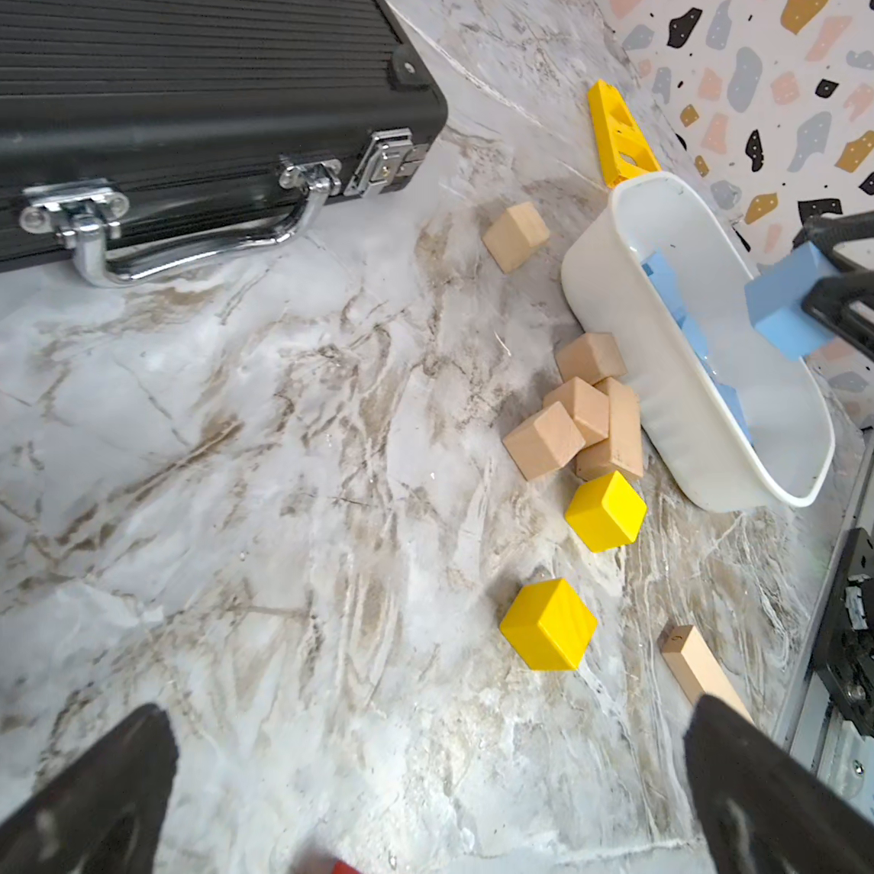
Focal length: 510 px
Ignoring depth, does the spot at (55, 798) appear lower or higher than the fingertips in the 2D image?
Lower.
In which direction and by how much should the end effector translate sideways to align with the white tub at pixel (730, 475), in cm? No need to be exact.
20 centimeters to the right.
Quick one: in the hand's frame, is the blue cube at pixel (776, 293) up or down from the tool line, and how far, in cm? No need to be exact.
4 centimeters up.
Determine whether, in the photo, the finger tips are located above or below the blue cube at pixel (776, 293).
Below.
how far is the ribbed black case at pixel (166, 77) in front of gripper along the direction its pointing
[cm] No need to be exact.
Approximately 17 centimeters.
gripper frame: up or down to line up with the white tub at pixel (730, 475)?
Down.
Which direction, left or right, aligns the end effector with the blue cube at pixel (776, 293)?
Right.
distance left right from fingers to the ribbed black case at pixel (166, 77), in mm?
99 millimeters to the left.
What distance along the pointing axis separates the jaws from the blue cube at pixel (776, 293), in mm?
Approximately 172 millimeters.
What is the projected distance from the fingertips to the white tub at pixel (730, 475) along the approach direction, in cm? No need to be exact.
Approximately 23 centimeters.
